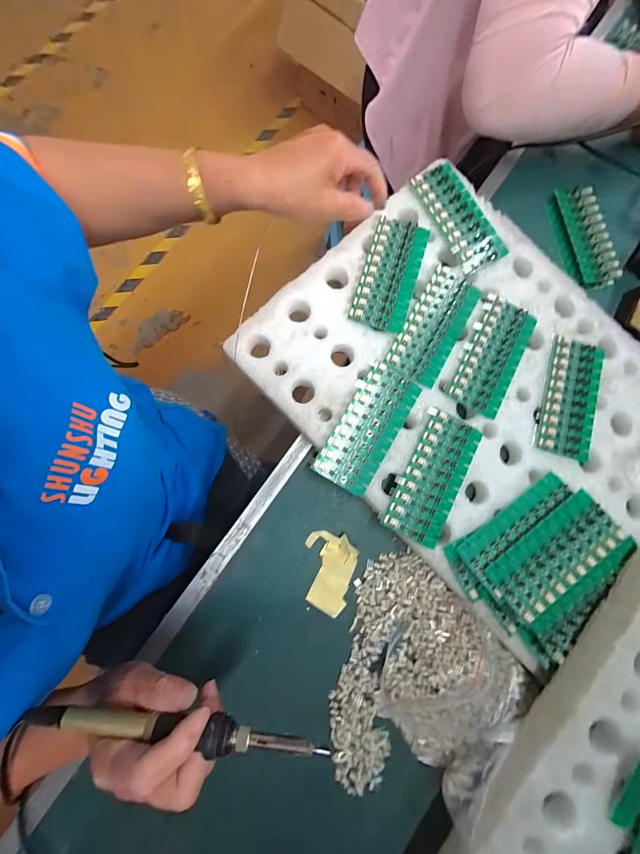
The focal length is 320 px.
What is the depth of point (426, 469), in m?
0.337
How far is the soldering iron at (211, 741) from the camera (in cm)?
21.5
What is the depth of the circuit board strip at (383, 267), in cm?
37.1
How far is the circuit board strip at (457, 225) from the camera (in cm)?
38.7
